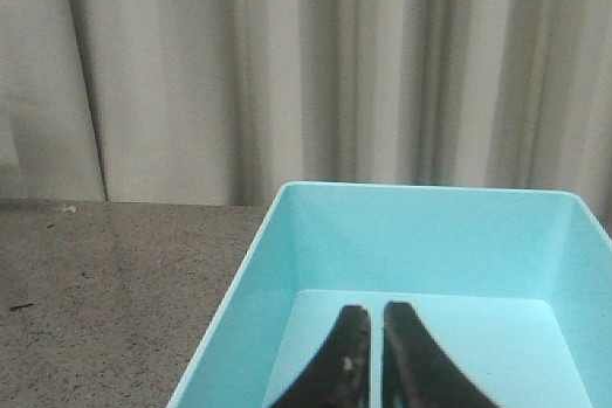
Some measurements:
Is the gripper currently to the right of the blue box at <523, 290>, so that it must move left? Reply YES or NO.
NO

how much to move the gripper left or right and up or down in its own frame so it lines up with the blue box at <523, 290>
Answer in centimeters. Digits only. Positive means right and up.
13.2, -16.7

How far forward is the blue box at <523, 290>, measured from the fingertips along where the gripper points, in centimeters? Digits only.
34.0

